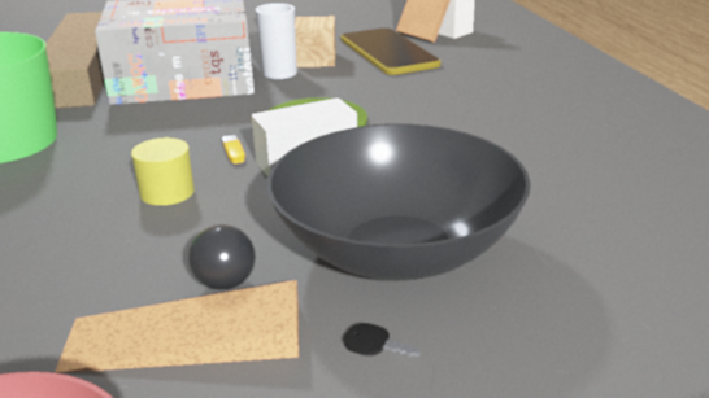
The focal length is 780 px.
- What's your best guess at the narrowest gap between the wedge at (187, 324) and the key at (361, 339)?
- roughly 27 mm
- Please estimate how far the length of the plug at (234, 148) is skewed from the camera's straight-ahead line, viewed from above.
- roughly 17 degrees
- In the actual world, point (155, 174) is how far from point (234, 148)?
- roughly 99 mm
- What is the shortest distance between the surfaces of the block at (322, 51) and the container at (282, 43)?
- roughly 5 mm
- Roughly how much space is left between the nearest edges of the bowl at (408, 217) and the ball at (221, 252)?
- roughly 24 mm
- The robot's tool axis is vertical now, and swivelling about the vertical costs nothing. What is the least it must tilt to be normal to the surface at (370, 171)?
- roughly 52 degrees
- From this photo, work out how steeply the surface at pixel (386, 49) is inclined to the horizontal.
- roughly 0 degrees
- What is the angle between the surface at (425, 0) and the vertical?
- roughly 31 degrees
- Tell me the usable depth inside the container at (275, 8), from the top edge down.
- roughly 65 mm
